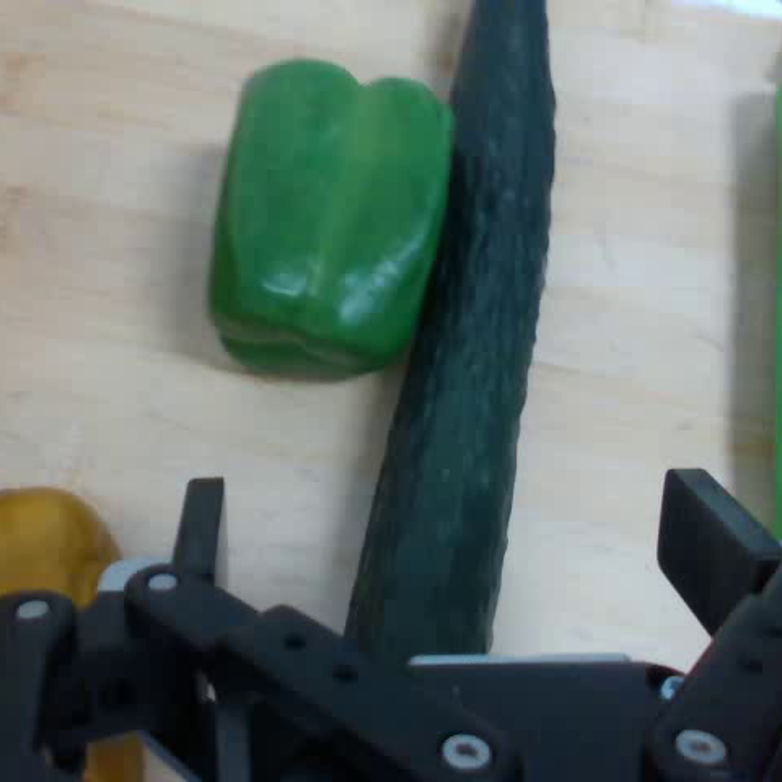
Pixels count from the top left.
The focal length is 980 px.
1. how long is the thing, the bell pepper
Approx. 8.4 centimetres
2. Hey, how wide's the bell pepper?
Approx. 5.8 centimetres
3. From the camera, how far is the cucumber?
Approx. 26.1 centimetres
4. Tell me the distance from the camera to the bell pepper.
Approx. 25.5 centimetres
